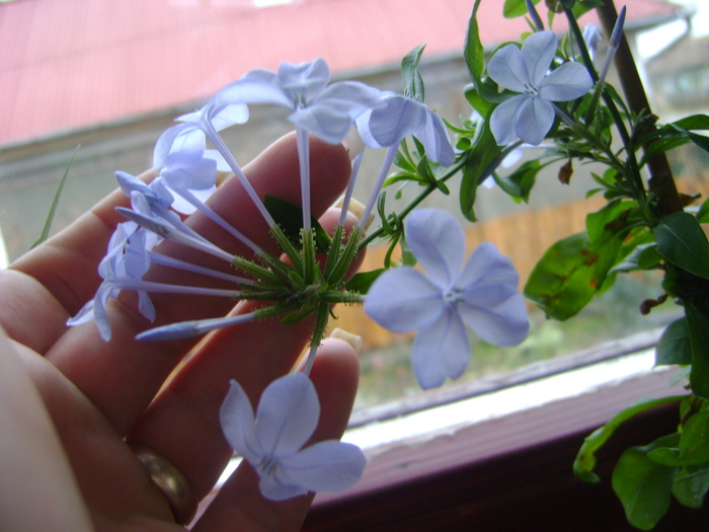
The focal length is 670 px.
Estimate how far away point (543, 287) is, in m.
0.189
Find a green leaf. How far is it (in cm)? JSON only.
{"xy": [580, 262], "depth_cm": 18.8}
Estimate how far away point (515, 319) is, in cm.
12.3
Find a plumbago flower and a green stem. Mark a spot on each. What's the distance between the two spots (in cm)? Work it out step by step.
Plumbago flower: pixel (448, 298), depth: about 12.3 cm
Green stem: pixel (416, 201), depth: about 15.9 cm
Difference across the image: about 2.1 cm
Depth difference = 15.9 - 12.3 = 3.6 cm
Distance = sqrt(difference across the image^2 + depth difference^2) = sqrt(2.1^2 + 3.6^2) = 4.2 cm
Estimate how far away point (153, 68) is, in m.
0.259
